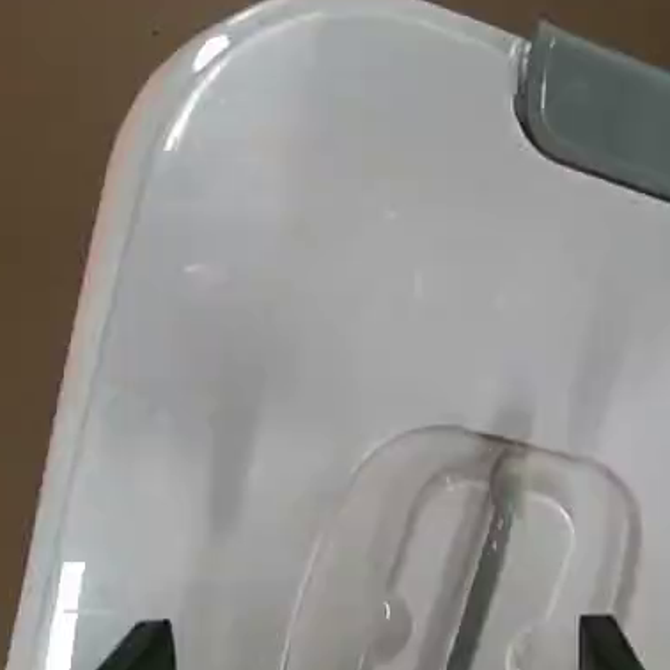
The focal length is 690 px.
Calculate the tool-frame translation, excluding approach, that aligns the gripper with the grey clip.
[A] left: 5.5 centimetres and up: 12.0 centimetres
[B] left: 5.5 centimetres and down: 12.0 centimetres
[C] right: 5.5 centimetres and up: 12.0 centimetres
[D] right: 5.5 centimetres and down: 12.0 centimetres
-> [C]
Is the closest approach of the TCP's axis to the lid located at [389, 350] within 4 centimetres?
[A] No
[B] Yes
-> [A]
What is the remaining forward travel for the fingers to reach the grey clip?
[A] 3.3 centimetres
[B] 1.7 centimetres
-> [A]
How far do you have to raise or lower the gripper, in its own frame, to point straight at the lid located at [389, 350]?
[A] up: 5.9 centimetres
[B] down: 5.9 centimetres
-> [A]
